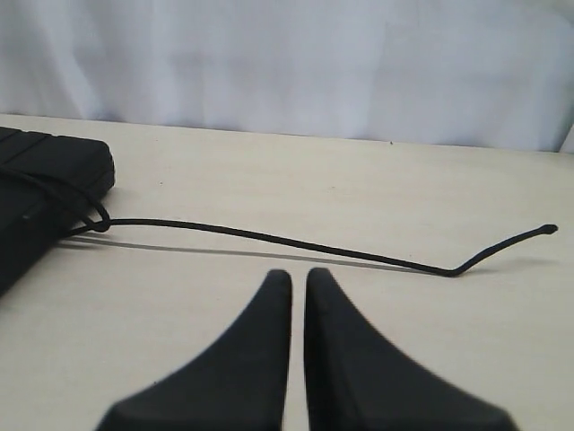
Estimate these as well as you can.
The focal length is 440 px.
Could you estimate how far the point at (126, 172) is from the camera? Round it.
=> 58 cm.
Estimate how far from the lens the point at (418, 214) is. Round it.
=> 53 cm.
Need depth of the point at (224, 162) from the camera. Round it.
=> 62 cm.
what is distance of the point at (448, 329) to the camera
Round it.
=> 38 cm.
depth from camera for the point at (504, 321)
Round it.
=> 39 cm.
